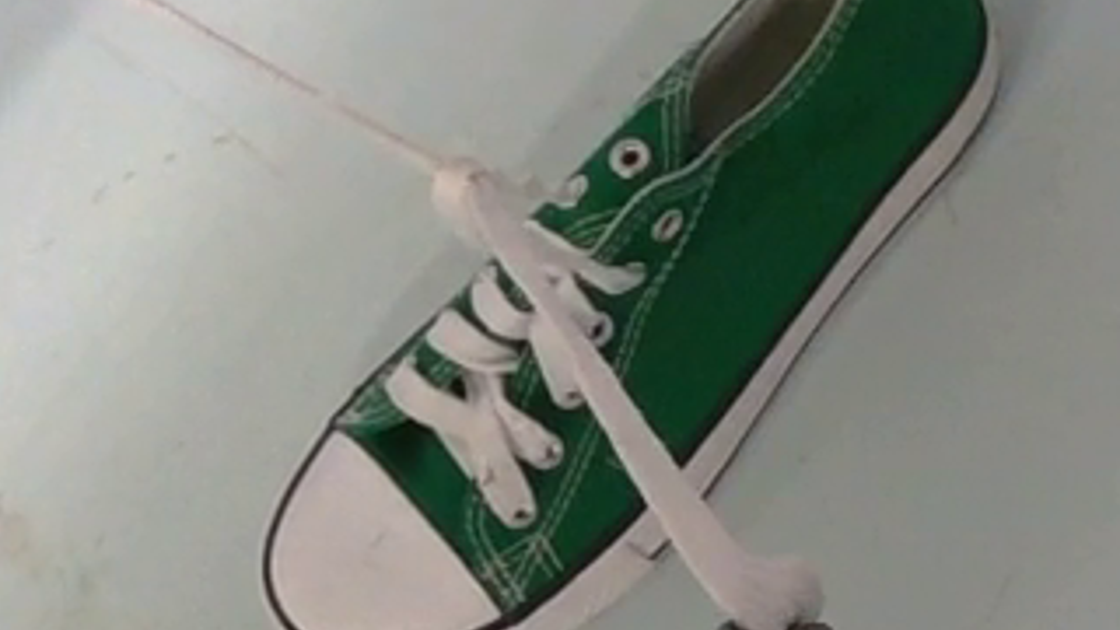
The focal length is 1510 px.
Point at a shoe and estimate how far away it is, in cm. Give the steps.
Pixel: (463, 523)
Endpoints: (533, 201), (764, 405)
Size in pixels = √((764 - 533)² + (405 - 201)²) = 308 px
True size ≈ 8.3 cm
Depth = focal length × true size / size in pixels = 1510 × 8.3 / 308 = 40.7 cm
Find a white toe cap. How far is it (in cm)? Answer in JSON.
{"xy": [379, 600], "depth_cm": 40.0}
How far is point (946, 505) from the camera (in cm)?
40.8
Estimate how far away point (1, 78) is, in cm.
51.3
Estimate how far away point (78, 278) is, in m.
0.490
